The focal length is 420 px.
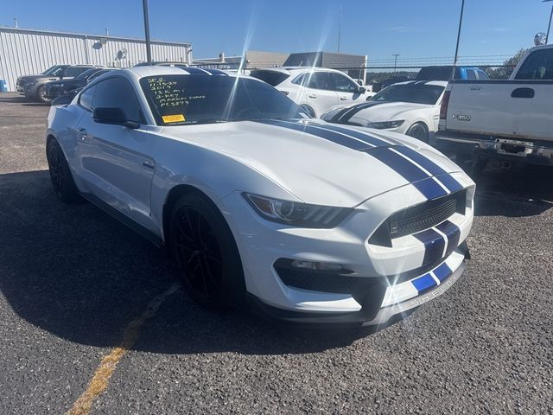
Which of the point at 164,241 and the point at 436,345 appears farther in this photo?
the point at 164,241

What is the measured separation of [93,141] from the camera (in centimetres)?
394

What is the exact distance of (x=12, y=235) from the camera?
13.2 feet

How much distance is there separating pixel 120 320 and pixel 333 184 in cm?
158

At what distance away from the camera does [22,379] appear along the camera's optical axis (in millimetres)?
2152

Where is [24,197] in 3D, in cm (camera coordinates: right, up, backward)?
(-311, 12, -523)

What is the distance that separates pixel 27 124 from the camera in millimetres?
12500

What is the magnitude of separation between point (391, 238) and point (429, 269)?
0.40 m

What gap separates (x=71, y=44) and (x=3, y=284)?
3413 cm

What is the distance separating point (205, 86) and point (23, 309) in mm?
2225

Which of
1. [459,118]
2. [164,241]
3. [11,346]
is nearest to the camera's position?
[11,346]

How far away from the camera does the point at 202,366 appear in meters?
2.29

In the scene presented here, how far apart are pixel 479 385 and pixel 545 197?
14.0ft

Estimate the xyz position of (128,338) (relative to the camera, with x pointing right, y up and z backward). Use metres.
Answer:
(-0.87, -0.77, -2.49)

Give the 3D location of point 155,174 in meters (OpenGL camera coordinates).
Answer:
(-0.85, 0.23, -2.99)

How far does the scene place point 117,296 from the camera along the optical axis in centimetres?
294

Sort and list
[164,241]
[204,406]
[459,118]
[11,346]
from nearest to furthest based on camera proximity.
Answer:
[204,406] < [11,346] < [164,241] < [459,118]

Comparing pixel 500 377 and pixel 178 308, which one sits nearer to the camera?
pixel 500 377

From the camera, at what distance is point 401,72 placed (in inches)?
779

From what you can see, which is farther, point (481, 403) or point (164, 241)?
point (164, 241)

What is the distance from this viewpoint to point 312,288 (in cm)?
224

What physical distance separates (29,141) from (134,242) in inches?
286

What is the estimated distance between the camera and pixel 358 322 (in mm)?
2223
